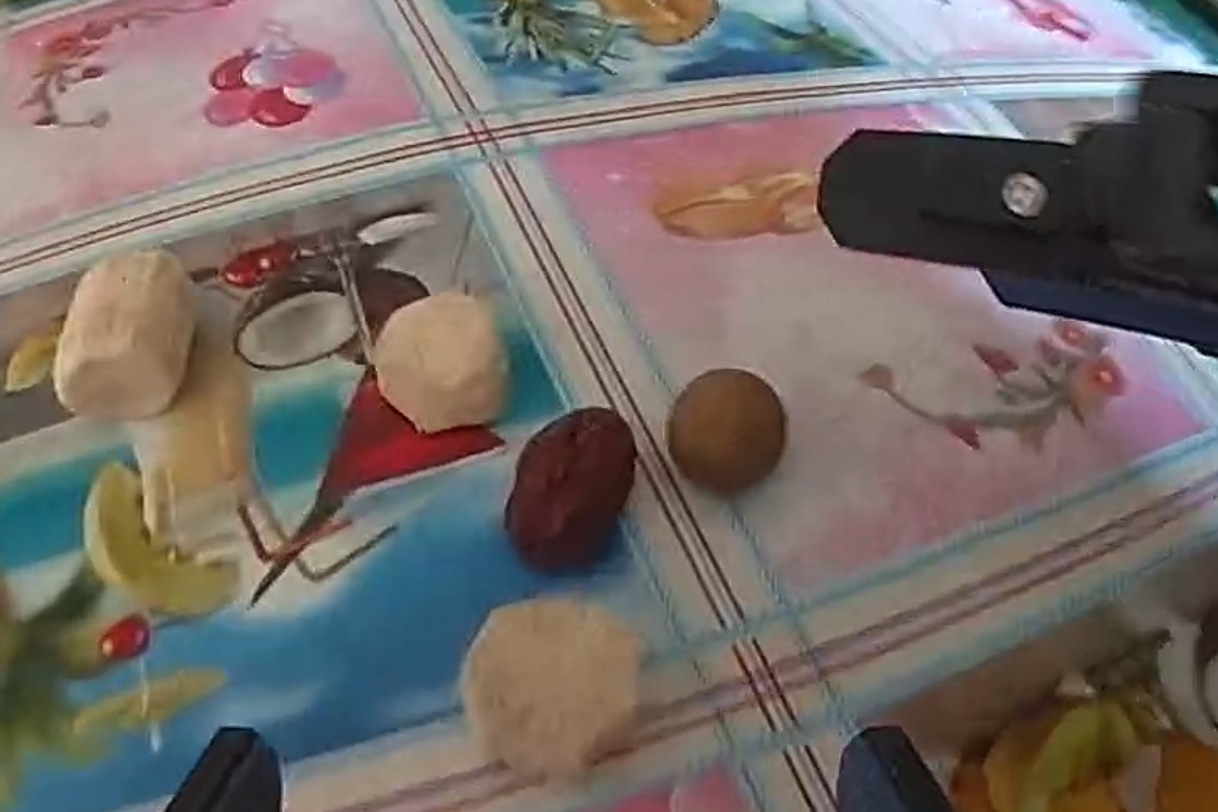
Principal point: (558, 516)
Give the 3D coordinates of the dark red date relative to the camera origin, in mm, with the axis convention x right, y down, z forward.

(3, -2, 155)

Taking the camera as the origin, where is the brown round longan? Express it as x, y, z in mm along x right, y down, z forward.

(29, -12, 159)

